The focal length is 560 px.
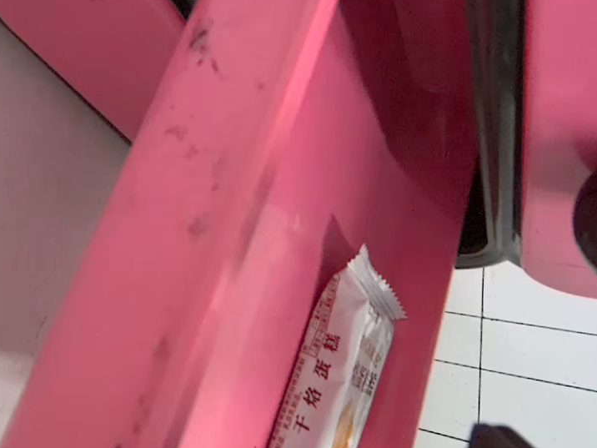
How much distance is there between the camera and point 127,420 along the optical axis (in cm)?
6.8

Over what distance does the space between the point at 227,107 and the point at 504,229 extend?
12.5 centimetres

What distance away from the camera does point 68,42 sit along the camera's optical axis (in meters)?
0.128

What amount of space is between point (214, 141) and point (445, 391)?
78.5cm

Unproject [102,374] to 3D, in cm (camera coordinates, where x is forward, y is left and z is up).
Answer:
(7.0, 2.5, -1.7)

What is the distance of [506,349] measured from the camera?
0.805 m

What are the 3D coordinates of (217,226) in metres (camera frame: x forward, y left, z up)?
(0.074, 0.011, 0.000)

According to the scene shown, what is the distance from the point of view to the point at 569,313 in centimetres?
79.5

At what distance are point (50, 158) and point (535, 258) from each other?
0.495 ft

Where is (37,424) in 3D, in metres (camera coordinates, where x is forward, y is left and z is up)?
(0.069, 0.033, -0.023)

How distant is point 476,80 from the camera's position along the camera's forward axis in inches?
5.01

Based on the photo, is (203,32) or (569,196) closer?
(203,32)

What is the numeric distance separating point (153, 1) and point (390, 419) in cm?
16.5

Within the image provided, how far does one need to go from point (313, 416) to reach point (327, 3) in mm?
131

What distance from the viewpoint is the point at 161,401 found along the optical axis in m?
0.068

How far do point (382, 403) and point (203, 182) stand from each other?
164 mm

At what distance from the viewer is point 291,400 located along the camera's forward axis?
18.6cm

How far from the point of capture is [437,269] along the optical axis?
0.757 ft

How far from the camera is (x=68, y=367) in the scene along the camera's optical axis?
0.231 ft

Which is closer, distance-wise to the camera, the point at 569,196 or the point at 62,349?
the point at 62,349
